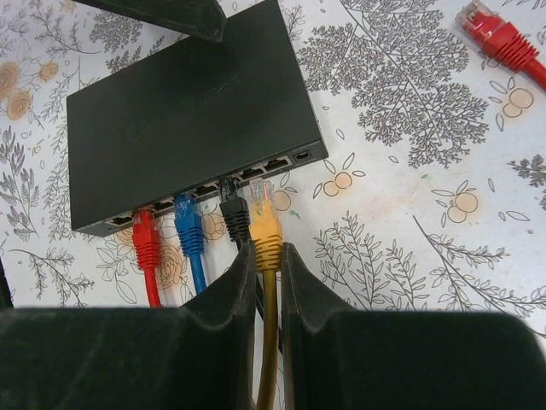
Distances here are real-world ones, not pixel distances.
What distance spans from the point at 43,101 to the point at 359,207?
0.904 feet

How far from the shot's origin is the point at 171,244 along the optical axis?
207 millimetres

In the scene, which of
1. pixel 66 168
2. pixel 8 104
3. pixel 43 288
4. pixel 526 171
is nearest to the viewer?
pixel 526 171

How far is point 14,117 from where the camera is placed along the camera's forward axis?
0.286m

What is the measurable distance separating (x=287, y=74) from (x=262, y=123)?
0.099 ft

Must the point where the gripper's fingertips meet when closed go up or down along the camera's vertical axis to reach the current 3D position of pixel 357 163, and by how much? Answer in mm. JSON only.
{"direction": "up", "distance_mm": 44}

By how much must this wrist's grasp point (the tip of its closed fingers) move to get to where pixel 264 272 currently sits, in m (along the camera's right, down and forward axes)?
(-0.002, 0.008, -0.009)

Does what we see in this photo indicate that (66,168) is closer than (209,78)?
No

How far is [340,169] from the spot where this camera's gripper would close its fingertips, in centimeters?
6.7

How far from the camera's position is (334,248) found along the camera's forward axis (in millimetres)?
176

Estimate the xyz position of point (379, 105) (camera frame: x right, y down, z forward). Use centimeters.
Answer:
(5.9, -5.8, 18.8)

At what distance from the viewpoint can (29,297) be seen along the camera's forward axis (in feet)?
0.762

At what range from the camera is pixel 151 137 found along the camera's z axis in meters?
0.199

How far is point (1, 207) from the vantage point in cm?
26.3

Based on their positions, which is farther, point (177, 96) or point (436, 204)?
point (177, 96)

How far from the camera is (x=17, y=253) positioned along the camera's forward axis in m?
0.246

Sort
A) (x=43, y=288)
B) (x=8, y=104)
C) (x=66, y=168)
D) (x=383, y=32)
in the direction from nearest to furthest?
1. (x=383, y=32)
2. (x=43, y=288)
3. (x=66, y=168)
4. (x=8, y=104)

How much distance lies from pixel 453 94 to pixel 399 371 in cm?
18.4

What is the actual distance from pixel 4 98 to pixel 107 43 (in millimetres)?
114

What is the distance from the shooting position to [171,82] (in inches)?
8.06

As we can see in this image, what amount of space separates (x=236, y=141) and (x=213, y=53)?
6.2 centimetres

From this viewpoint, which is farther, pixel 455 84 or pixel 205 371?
pixel 455 84

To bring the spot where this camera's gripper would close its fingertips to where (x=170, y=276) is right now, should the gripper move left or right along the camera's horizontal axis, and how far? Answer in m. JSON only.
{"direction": "left", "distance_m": 0.061}

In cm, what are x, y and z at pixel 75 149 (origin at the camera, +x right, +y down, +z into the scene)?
(-12.9, -3.8, 21.6)

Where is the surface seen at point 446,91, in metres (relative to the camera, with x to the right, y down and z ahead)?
(0.093, -0.062, 0.178)

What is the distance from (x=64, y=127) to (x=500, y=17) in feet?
0.974

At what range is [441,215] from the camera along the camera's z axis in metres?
0.164
